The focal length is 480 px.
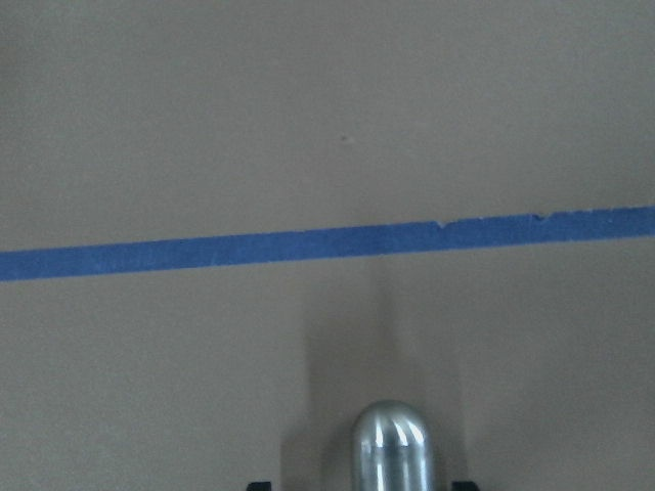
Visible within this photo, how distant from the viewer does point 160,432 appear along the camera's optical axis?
0.16m

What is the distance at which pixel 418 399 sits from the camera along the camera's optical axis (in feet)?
0.51

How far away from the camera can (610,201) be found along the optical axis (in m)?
0.15

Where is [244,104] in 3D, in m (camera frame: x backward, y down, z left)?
(-0.156, -0.047, 0.028)

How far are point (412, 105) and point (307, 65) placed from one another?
37mm

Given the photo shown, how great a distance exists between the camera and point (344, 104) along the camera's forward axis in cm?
15.5

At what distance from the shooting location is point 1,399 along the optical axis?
16.1cm

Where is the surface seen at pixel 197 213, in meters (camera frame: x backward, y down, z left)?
(-0.158, -0.012, 0.043)

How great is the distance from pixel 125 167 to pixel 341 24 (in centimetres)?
8.5

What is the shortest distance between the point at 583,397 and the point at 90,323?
0.539ft

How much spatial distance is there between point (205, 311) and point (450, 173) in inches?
3.64

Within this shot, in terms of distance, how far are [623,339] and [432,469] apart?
7.4cm

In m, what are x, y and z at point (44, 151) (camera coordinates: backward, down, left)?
(-0.159, -0.032, 0.095)

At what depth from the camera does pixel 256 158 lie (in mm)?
157

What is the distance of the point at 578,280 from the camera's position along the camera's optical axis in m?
0.15

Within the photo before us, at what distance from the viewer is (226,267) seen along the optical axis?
0.16m

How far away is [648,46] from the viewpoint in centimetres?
15.2

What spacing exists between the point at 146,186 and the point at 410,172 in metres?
0.09
